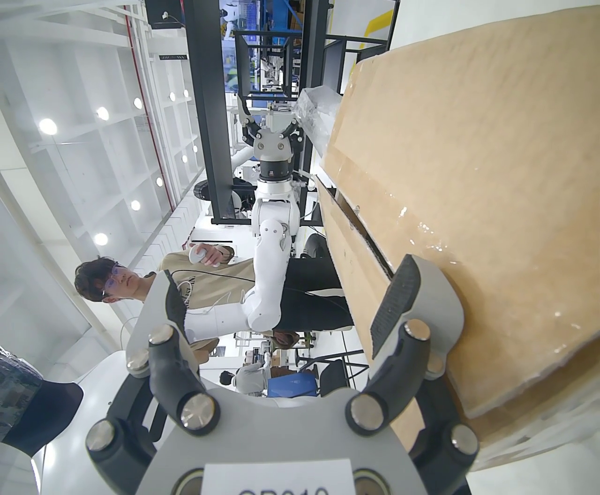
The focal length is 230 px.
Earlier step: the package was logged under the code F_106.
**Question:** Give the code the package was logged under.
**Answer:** F_106

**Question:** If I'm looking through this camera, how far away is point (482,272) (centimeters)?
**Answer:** Around 7.9 centimeters

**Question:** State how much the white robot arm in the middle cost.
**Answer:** The photo can't tell that.

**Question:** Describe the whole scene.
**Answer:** The view, turned on its side, looks past a two-fingered gripper in a bright indoor space with ceiling lights. A large brown cardboard surface is on one side, and a white robot arm is in the middle. A person in a tan top stands behind the arm, with black frames and other equipment further back.

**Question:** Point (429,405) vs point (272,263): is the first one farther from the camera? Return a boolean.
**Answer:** False

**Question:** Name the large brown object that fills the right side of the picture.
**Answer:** It is a cardboard box.

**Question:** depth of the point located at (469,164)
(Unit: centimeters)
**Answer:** Around 9.0 centimeters

